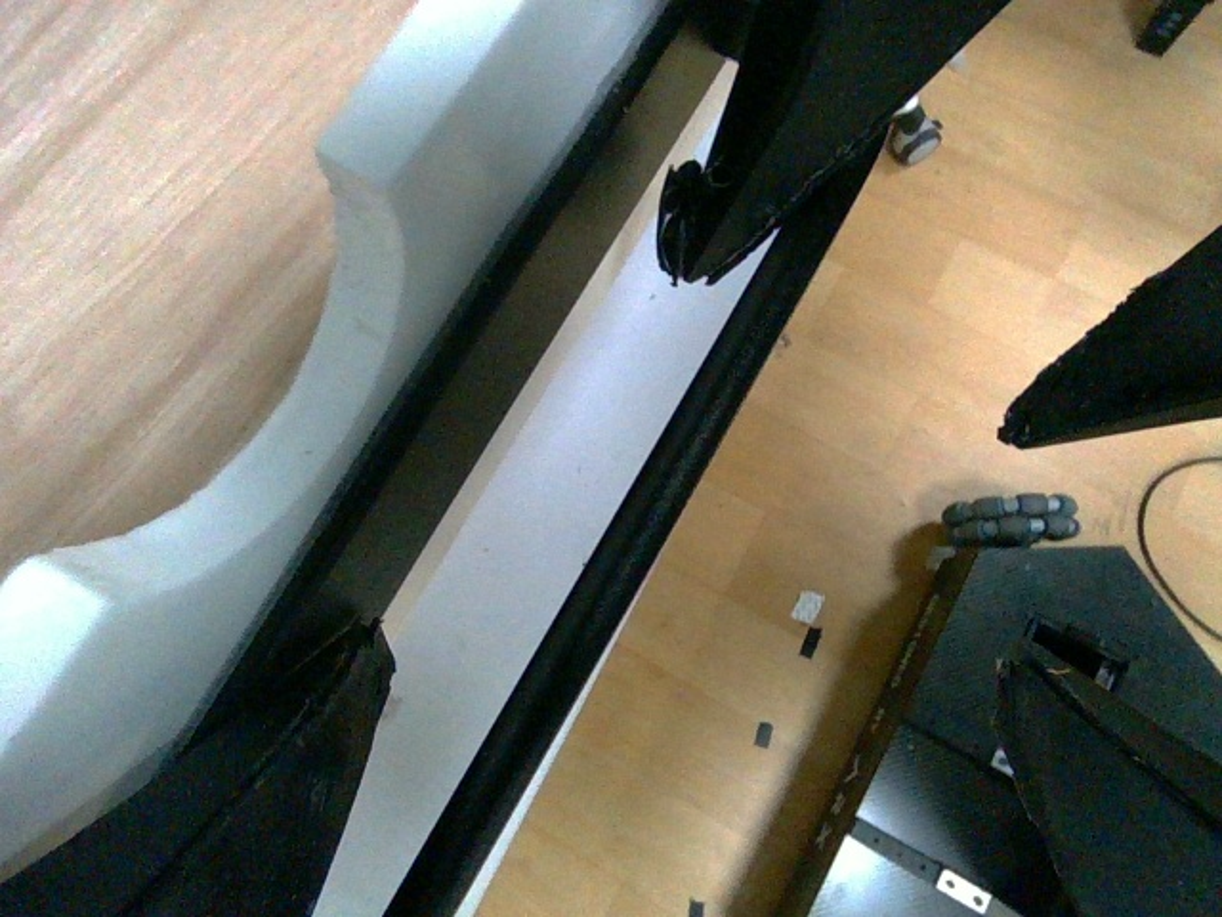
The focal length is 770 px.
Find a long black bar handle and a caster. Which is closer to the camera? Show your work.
Long black bar handle: pixel (631, 554), depth ≈ 10.2 cm
Caster: pixel (1012, 518), depth ≈ 83.5 cm
Comparison: 10.2 < 83.5
Closer: long black bar handle
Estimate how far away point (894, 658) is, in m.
0.910
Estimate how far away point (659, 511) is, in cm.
10.3
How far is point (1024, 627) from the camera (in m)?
0.794
